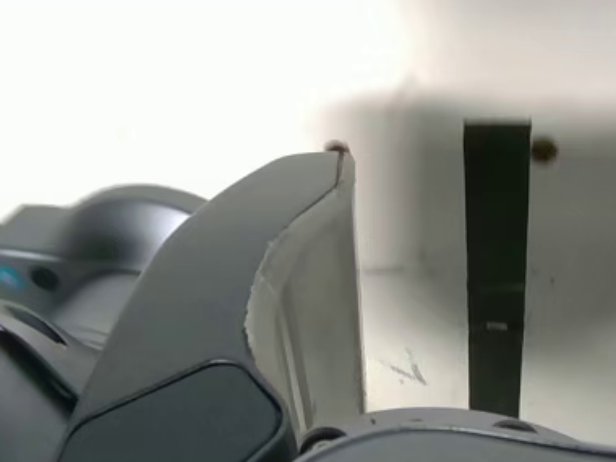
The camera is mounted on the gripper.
the point at [161, 433] or the point at [122, 289] nearer to camera
Tell me briefly. -> I'd say the point at [161, 433].
Depth to the point at [503, 380], please. [cm] Tell me briefly. -> It's 24.5 cm away.
Tell me how far into the scene the point at [166, 73] sits, measured from the camera. [cm] Tell me briefly. -> Roughly 20.6 cm from the viewpoint.
is the camera less than 40 cm away from the point at [602, 305]
Reply YES or NO. -> YES
How far away from the viewer does the point at [60, 41] sit, in cm? Tell me briefly. -> Estimated at 20.8 cm.
Estimate how far from the lens the point at [175, 91] is. [cm] Tell me briefly. -> Roughly 20.8 cm.
Length of the straight line joining the point at [166, 73] and the point at [503, 380], in cm? Tell me briefly. -> Somewhere around 16.8 cm.
